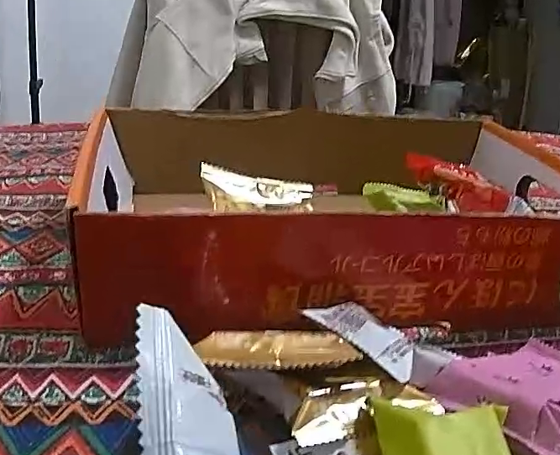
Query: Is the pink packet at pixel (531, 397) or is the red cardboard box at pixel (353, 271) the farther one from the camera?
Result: red cardboard box
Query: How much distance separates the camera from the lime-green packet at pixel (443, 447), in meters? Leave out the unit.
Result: 0.190
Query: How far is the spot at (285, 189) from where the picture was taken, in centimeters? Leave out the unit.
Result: 34.2
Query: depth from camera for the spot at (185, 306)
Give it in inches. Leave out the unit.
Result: 11.5
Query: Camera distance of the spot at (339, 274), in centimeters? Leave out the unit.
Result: 30.0
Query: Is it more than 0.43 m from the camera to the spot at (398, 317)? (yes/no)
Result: No
